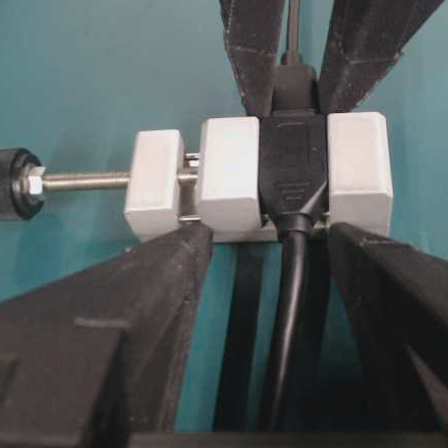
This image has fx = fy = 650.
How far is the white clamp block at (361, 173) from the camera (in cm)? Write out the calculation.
Actual size ≈ 1.4 cm
Edge pixels: (330, 175), (390, 173)
Size in the image = √((390 - 330)² + (175 - 173)²) = 60 px
Depth = focal length × actual size / size in the image = 650 × 1.4 / 60 = 15.2 cm
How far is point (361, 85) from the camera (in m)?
0.154
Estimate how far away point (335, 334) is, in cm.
15.7
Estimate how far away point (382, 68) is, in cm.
15.0
